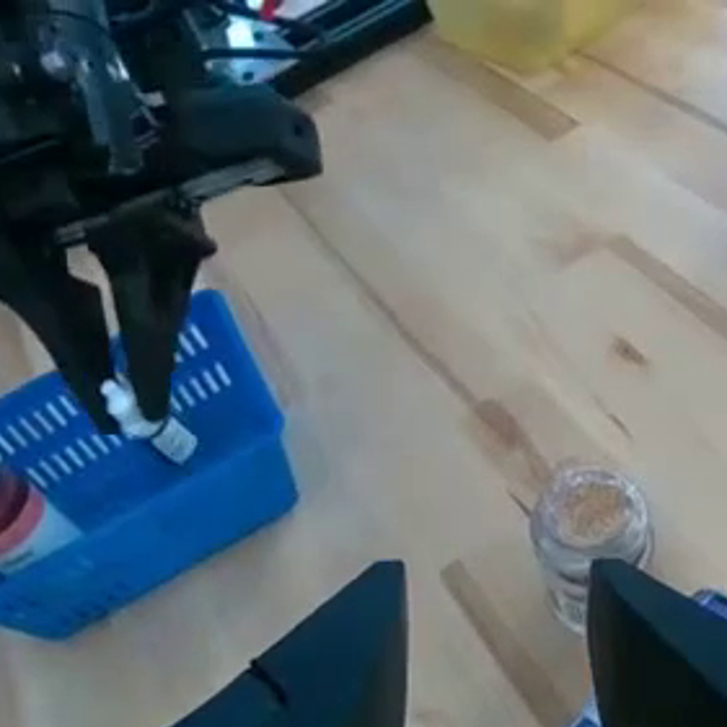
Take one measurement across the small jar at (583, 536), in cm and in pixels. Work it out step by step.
True size ≈ 4.0 cm
Edges: (547, 575), (633, 485)
Size in pixels = √((633 − 547)² + (575 − 485)²) = 124 px
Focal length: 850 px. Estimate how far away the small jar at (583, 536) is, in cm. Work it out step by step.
Distance = focal length × true size / size in pixels = 850 × 4.0 / 124 = 27.4 cm
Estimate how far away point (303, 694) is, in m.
0.069
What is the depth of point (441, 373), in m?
0.406
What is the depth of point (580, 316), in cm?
40.4
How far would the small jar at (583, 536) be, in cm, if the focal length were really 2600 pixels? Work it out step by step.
Distance = focal length × true size / size in pixels = 2600 × 4.0 / 124 = 83.9 cm
